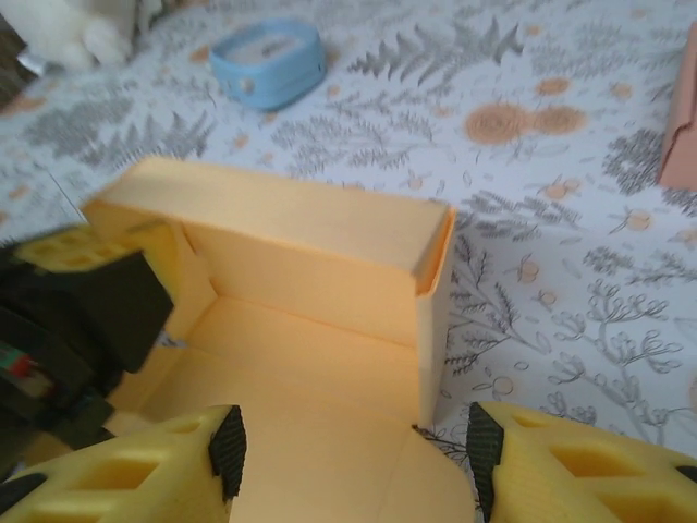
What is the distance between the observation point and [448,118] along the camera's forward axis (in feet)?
1.072

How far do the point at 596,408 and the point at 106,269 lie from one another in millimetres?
220

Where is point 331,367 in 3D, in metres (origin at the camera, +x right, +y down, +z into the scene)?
(-0.011, 0.057, 0.229)

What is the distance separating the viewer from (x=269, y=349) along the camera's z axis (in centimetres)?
24.1

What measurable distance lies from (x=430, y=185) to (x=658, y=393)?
0.569 feet

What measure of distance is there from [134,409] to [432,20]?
1.368 ft

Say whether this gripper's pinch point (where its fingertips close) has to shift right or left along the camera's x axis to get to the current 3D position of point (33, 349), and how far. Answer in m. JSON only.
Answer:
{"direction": "left", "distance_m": 0.101}

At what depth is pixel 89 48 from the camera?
1.743 ft

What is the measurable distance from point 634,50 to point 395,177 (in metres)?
0.207

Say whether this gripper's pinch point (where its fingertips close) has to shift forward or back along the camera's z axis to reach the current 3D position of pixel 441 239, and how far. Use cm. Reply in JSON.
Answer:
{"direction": "forward", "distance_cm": 5.8}

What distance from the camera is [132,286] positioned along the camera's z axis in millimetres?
180

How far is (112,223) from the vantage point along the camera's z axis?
0.628 feet

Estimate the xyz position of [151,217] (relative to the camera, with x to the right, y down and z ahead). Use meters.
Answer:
(-0.085, -0.019, 0.181)

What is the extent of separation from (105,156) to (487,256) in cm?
38.6

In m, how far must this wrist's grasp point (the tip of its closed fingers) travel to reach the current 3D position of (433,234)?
0.074

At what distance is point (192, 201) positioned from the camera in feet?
0.573

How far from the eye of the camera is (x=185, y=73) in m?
0.482

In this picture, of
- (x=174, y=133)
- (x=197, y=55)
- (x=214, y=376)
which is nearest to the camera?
(x=214, y=376)

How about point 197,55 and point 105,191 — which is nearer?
point 105,191

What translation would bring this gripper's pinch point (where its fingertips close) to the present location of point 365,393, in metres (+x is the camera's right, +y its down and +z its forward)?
(0.006, 0.032, 0.125)

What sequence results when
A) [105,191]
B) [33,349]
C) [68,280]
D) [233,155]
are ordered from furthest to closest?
[233,155]
[105,191]
[68,280]
[33,349]

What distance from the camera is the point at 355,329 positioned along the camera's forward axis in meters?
0.236

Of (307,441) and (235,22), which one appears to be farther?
(235,22)

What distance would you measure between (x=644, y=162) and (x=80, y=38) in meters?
0.633

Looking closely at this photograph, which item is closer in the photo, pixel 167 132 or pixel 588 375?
pixel 588 375

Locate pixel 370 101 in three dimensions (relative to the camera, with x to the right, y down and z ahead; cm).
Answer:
(1.6, -13.6, 36.3)

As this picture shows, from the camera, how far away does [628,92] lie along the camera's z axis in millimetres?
295
